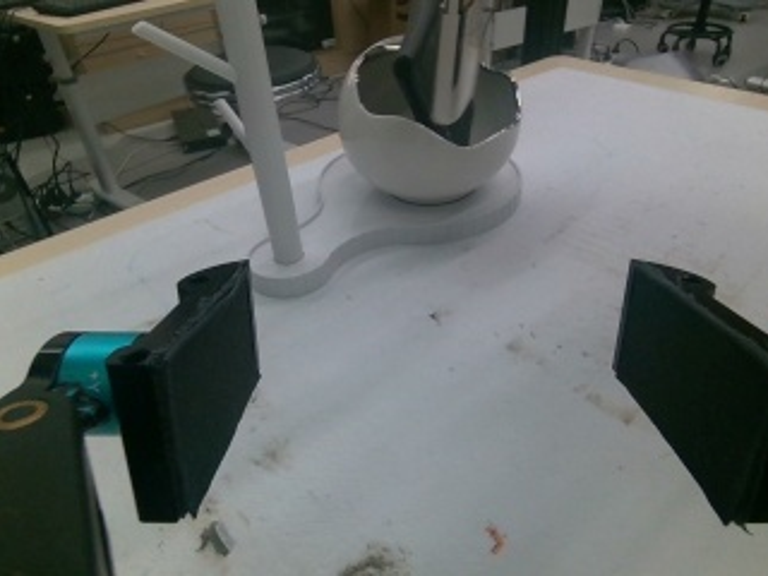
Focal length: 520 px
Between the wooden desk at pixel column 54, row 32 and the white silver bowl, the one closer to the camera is the white silver bowl.
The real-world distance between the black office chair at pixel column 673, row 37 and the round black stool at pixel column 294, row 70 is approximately 269.3 centimetres.
